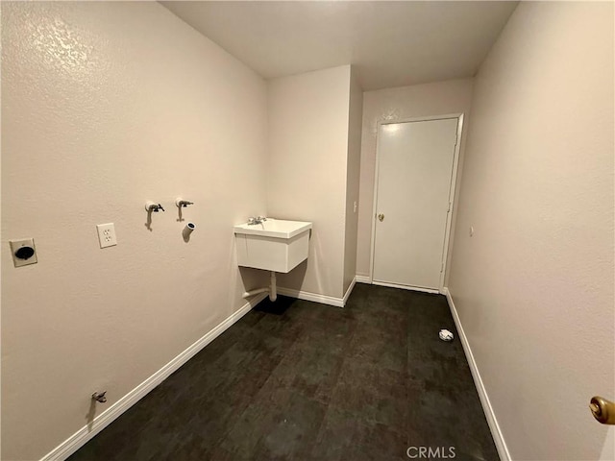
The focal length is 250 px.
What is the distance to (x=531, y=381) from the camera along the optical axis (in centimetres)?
103

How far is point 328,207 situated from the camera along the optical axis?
8.32 feet

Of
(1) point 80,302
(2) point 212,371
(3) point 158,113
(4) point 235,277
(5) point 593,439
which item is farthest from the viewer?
(4) point 235,277

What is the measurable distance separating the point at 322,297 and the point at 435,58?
2.50m

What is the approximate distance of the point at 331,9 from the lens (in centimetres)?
151

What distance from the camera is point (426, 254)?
9.82 feet

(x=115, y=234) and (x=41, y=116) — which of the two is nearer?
(x=41, y=116)

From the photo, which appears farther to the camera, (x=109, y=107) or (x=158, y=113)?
(x=158, y=113)

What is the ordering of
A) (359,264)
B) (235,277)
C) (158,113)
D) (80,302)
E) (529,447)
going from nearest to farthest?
(529,447) → (80,302) → (158,113) → (235,277) → (359,264)

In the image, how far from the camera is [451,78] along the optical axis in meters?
2.52

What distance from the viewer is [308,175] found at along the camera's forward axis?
8.38 feet

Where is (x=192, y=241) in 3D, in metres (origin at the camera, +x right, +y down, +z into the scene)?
(-0.86, 0.08, 1.85)

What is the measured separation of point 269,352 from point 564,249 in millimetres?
1879

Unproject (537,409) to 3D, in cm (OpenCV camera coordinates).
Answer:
(92, 71, 98)

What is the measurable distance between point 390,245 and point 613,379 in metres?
2.49

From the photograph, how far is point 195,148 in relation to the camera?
1.79 meters

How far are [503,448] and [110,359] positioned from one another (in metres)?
2.10

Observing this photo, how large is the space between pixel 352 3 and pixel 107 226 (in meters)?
1.88

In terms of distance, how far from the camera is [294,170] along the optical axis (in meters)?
2.61

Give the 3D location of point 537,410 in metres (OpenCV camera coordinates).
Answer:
(0.92, 0.72, 0.98)

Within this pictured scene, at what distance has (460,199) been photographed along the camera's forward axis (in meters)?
2.65

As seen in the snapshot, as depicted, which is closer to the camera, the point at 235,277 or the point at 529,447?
the point at 529,447

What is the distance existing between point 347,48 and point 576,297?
6.86ft
